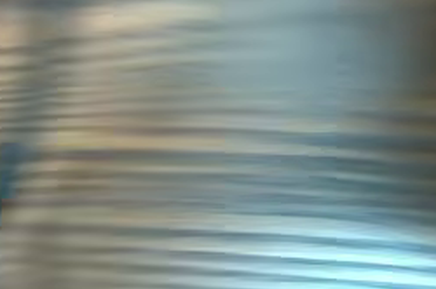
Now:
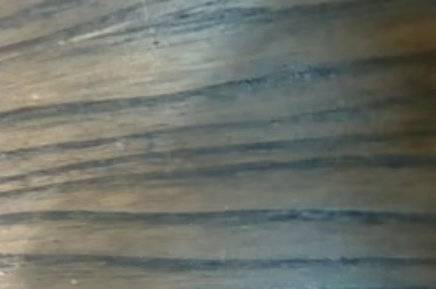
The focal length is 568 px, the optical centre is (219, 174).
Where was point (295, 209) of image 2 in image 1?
out of view
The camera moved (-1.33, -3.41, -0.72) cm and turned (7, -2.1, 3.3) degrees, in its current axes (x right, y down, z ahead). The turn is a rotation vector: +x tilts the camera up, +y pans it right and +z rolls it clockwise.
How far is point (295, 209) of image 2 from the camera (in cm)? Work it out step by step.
Match in image 1: out of view, so can't triangulate
Depth ~ 9.9 cm
